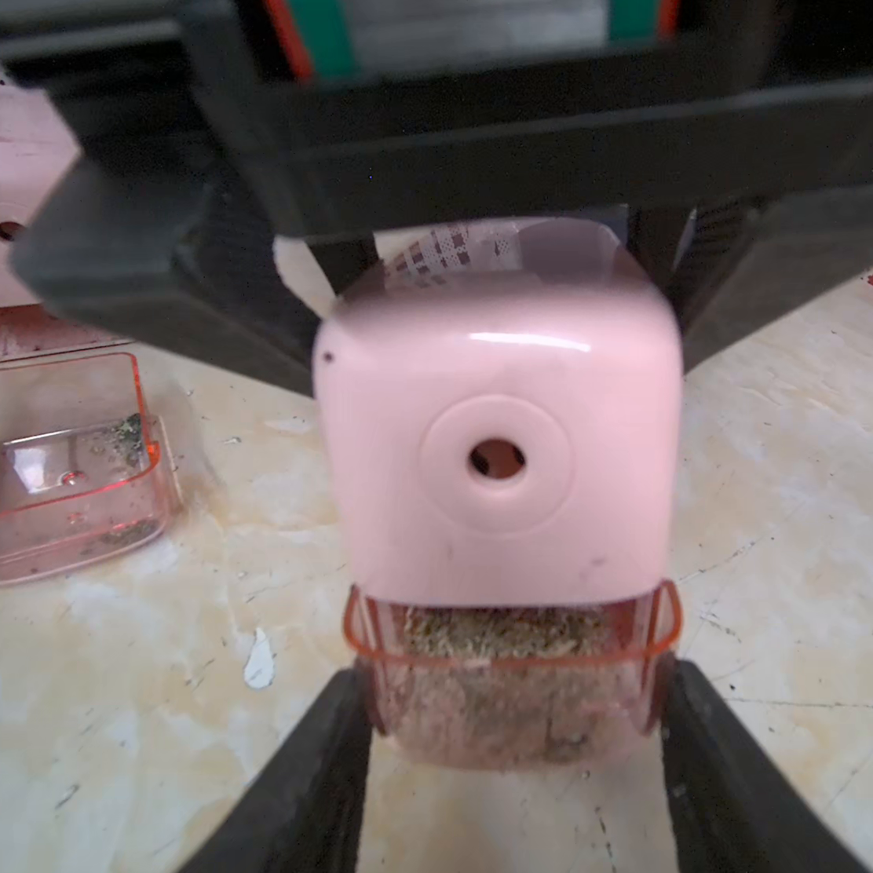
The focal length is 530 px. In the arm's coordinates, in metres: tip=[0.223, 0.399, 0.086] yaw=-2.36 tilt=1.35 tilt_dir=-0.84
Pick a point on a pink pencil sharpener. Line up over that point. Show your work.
Pink pencil sharpener: pixel (501, 352)
Where the gripper would land: (455, 833)
Gap right in the image: about -0.015 m (as if seen from straight overhead; perspective puts the point's pixel right of the landing spot)
Gap up in the image: about 0.015 m
Image right, in the arm's axes = (cos(yaw), sin(yaw)) = (cos(-2.36), sin(-2.36)) = (-0.710, -0.704)
Image up, in the arm's axes = (-sin(yaw), cos(yaw)) = (0.704, -0.710)
Move = gap right * image right + gap up * image up = -0.015 * (-0.710, -0.704) + 0.015 * (0.704, -0.710) = (0.021, 0.000) m
New position = tip + move = (0.223, 0.399) + (0.021, 0.000) = (0.244, 0.399) m
Length of the move = sqrt(0.021^2 + 0.000^2) = 0.021 m
Lined up already (within 0.02 m)? 0.021 >= 0.02, so no
